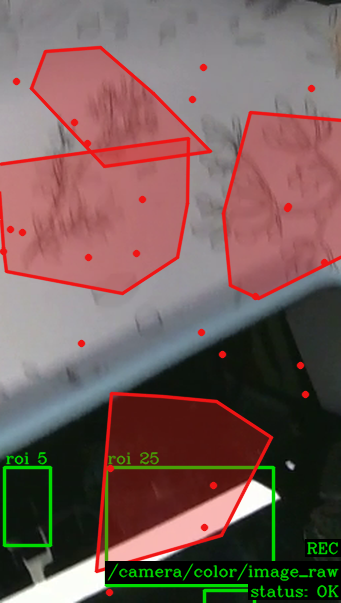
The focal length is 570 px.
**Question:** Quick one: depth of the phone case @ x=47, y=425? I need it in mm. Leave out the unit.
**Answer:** 132

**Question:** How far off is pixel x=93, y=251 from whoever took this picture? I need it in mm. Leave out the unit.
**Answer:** 138

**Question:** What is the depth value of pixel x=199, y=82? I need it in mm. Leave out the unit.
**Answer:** 149

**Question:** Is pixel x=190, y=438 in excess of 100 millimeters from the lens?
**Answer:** Yes.

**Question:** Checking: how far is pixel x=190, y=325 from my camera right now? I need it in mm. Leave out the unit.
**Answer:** 145

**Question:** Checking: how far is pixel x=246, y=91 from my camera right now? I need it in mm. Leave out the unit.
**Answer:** 154

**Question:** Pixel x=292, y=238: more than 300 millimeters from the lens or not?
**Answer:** No.

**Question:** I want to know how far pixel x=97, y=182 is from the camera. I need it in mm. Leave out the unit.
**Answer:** 139

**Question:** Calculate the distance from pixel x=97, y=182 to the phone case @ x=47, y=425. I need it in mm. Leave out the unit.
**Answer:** 59

